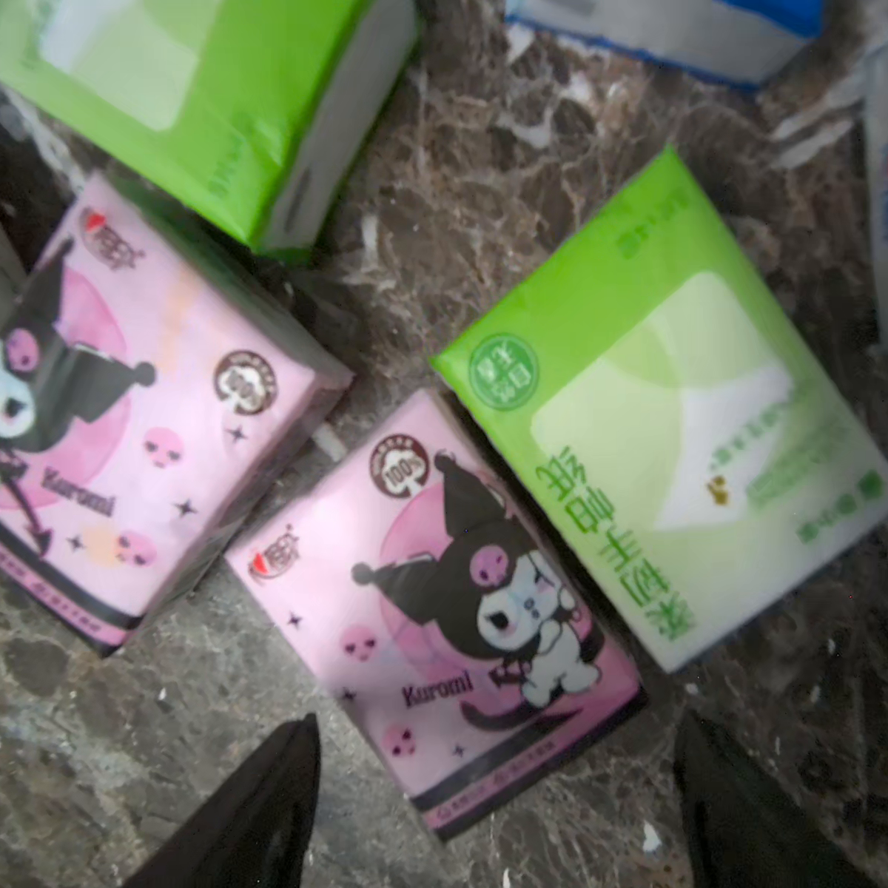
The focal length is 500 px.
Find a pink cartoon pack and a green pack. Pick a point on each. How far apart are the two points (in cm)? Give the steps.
Pink cartoon pack: pixel (435, 616), depth ≈ 9.4 cm
Green pack: pixel (671, 407), depth ≈ 8.5 cm
Gap in the image plane ≈ 5.5 cm
Depth gap = 9.4 - 8.5 = 0.9 cm
Distance = √(gap in the image plane² + depth gap²) = √(5.5² + 0.9²) = 5.6 cm
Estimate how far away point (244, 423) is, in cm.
9.1
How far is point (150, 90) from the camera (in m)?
0.082
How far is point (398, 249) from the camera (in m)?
0.112
